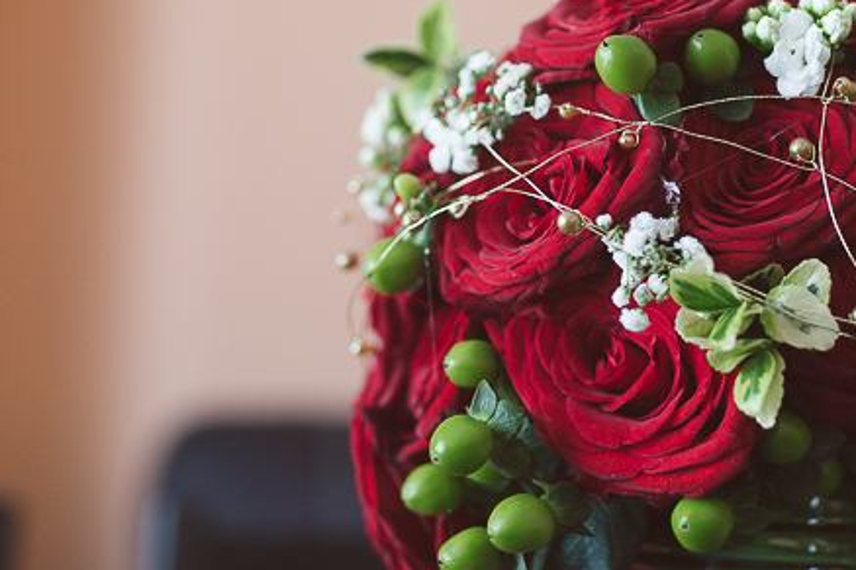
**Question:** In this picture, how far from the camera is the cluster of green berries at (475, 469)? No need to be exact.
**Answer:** 375 mm

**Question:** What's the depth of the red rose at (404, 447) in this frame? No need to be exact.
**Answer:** 428 mm

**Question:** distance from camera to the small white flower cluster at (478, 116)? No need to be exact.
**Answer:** 398 mm

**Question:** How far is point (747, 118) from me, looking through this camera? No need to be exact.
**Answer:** 391 mm

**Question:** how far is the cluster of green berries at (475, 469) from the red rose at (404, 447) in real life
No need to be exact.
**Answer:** 57 mm

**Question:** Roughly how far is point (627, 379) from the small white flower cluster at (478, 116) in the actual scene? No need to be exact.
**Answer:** 82 mm

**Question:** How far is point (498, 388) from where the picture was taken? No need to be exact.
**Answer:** 394 mm

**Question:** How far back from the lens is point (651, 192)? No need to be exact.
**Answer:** 372 mm

